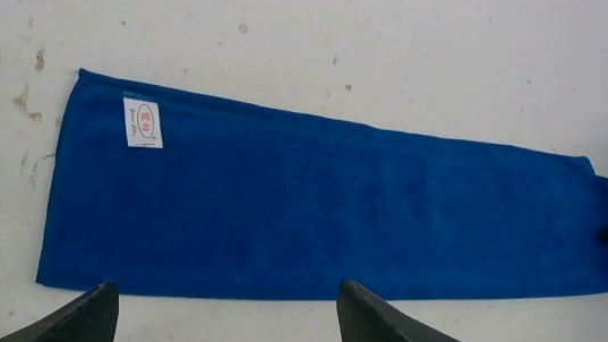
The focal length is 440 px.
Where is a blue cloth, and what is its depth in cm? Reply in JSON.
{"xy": [259, 203], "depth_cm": 34.5}
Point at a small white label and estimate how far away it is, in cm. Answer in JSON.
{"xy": [140, 114], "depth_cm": 32.5}
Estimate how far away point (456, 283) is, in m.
0.408
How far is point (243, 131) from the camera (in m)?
0.351
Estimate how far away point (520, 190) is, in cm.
46.2
